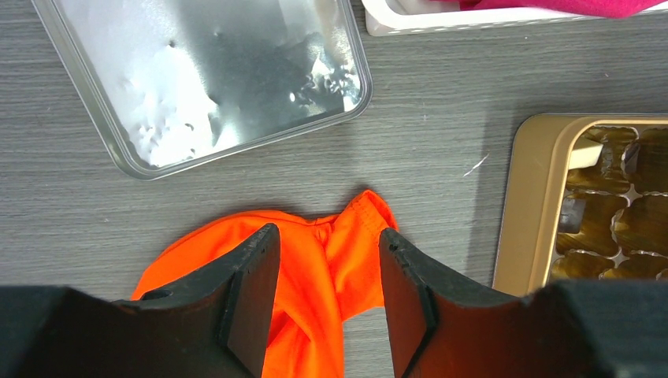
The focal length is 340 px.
Find the distance between pixel column 299, row 100 and the camera. Give it in centimetres. Tell me briefly.
Answer:
Depth: 23.8 centimeters.
Does pixel column 347, row 293 sit beyond the 20 centimeters mark from the camera?
Answer:
Yes
What distance separates pixel column 224, row 32 from pixel column 154, row 219 in centimetres? Tell me briefly.
Answer:
About 14.6 centimeters, straight-line.
Are the camera and pixel column 287, row 326 separated by more than 13 centimeters?
Answer:
Yes
What is the Euclidean distance between pixel column 76, row 185 and pixel column 347, row 293 in centimetres? Answer in a sentence.
Answer:
The distance is about 21.7 centimeters.
What's the distance to pixel column 224, row 32 from the camera position in centimetres? Answer in a sentence.
Answer:
The camera is 22.4 centimeters from pixel column 224, row 32.
Let me know the depth of pixel column 154, row 219. Give it in centimetres. Answer in a sentence.
Answer:
Its depth is about 25.8 centimeters.
What's the range from the camera to pixel column 76, row 185 in centimetres? Tell me briefly.
Answer:
Roughly 24.7 centimeters from the viewpoint.
